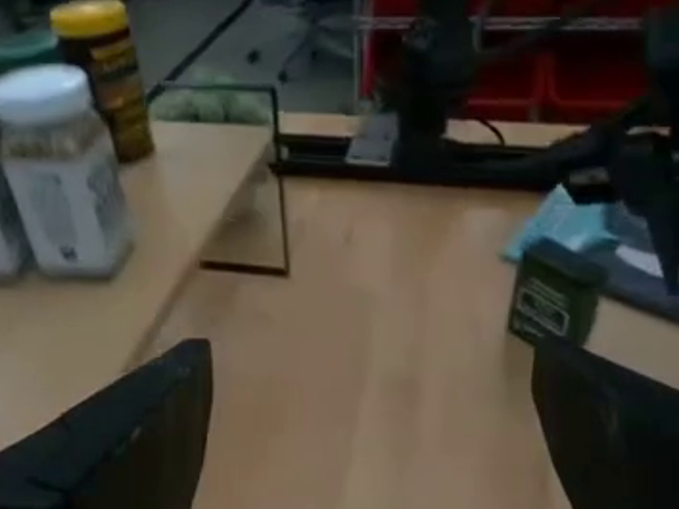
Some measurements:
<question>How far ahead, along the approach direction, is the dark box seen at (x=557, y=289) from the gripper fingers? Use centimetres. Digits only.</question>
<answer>31.9</answer>
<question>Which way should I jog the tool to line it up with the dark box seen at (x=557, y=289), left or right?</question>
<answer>right</answer>
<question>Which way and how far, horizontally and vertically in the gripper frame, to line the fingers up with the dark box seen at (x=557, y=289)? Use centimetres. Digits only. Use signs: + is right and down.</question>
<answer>(16.0, 11.4)</answer>
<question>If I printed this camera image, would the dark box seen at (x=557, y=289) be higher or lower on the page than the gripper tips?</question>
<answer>higher</answer>
